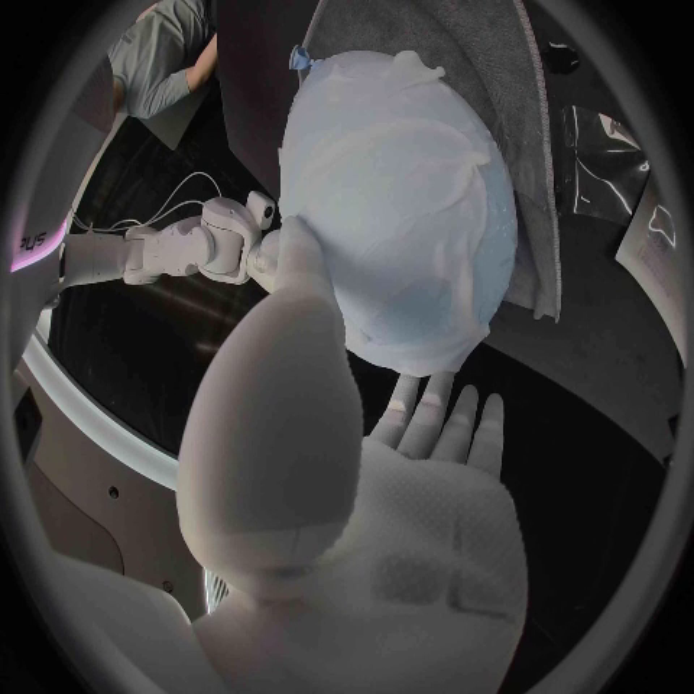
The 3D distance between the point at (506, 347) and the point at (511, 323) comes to 5.1 cm.
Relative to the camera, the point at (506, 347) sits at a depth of 25.0 cm.
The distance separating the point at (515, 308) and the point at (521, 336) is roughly 4.3 cm.
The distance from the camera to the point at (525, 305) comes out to 16.9 cm.
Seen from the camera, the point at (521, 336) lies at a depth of 21.1 cm.
